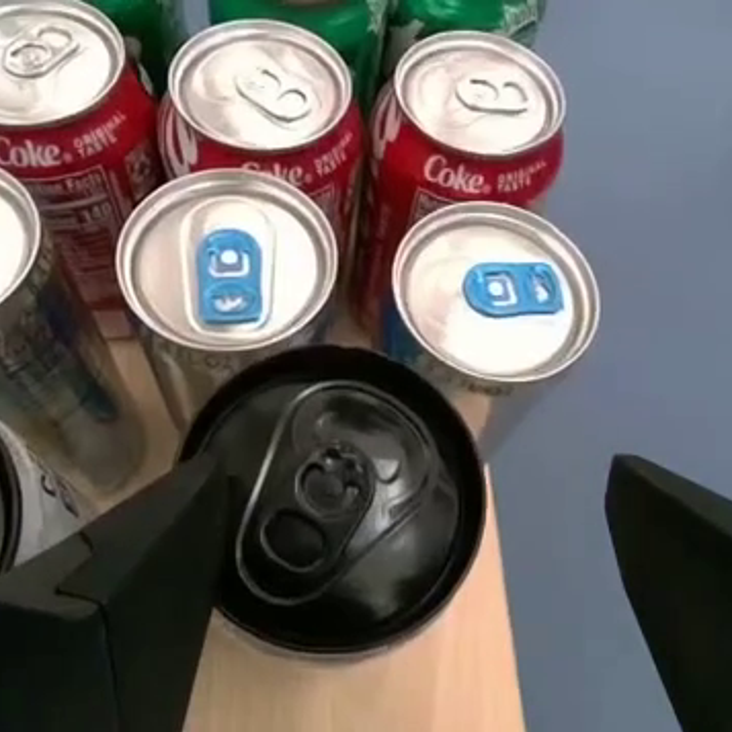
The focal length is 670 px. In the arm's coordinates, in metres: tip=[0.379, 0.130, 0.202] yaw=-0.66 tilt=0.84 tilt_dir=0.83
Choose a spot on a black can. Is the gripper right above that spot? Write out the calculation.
Black can: pixel (331, 499)
Going straight down, the gripper lands at: (412, 510)
Error right in the image ≈ -0.015 m
Error up in the image ≈ 0.001 m
Image right, in the arm's axes = (cos(yaw), sin(yaw)) = (cos(-0.66), sin(-0.66)) = (0.790, -0.613)
Image up, in the arm's axes = (-sin(yaw), cos(yaw)) = (0.613, 0.790)
Move = error right × image right + error up × image up = -0.015 × (0.790, -0.613) + 0.001 × (0.613, 0.790) = (-0.011, 0.010) m
Goal = tip + move = (0.379, 0.130) + (-0.011, 0.010) = (0.368, 0.140) m
Distance to move = √((-0.011)² + 0.010²) = 0.015 m
Lined up (within 0.02 m)? 0.015 < 0.02, so yes
